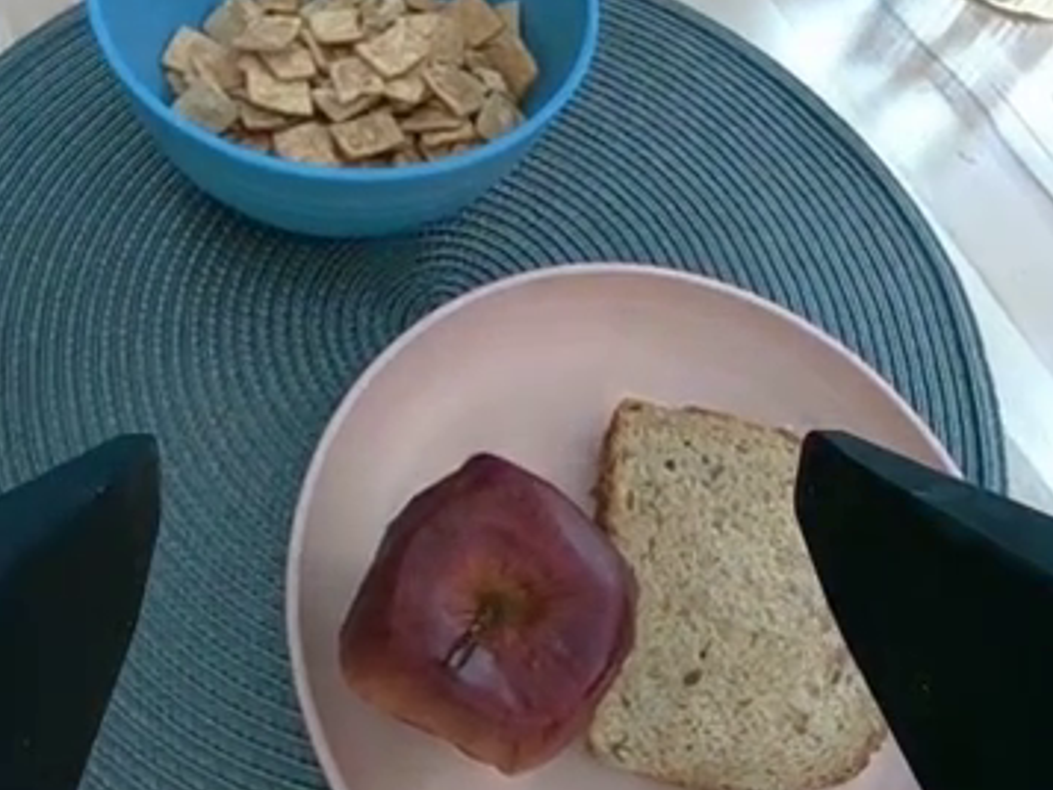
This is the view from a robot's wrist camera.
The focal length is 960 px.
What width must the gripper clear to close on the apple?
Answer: 5.5 cm
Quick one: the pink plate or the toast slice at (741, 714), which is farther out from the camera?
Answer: the pink plate
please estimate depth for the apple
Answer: 19.1 cm
